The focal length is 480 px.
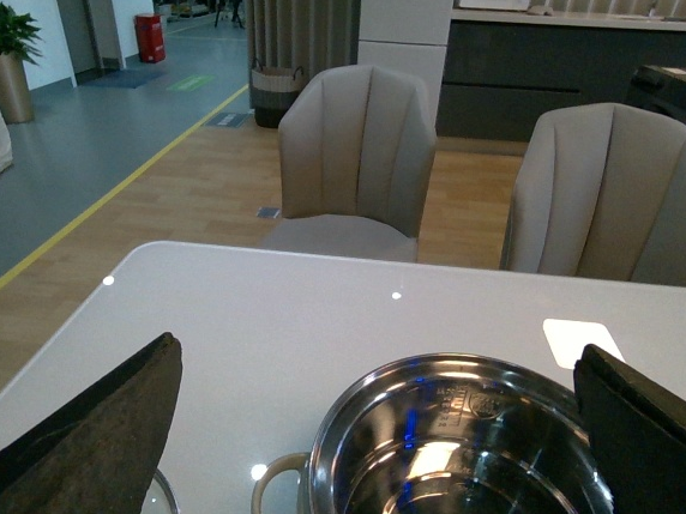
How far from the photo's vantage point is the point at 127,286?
0.729m

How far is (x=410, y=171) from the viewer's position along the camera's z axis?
1.391 meters

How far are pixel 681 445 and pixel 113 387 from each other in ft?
0.298

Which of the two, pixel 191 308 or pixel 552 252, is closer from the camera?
pixel 191 308

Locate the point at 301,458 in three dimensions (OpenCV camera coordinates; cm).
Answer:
(-2.9, 14.1, 33.4)

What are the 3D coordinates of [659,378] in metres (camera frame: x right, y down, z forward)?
(0.393, 0.151, 0.600)

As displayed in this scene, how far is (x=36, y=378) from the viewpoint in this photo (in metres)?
0.559

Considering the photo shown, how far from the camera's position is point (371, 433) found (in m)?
0.372

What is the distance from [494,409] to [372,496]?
120mm

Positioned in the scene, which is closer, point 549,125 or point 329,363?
point 329,363

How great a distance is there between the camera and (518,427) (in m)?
0.386

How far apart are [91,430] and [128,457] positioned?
0.012 metres

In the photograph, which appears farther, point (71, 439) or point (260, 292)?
point (260, 292)

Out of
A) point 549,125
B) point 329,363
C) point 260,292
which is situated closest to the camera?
point 329,363

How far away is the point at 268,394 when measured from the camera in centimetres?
55.3

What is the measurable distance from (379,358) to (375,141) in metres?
0.955

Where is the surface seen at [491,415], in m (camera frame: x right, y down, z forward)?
(0.120, 0.129, 0.392)

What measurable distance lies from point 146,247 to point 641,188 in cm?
108.8

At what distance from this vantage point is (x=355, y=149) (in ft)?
4.869

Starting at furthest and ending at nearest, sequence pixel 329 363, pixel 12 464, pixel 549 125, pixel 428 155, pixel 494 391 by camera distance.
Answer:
pixel 428 155
pixel 549 125
pixel 329 363
pixel 494 391
pixel 12 464

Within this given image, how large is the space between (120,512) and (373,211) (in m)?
1.517

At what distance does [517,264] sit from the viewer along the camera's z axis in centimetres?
117.6

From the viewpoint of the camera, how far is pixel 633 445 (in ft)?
0.276
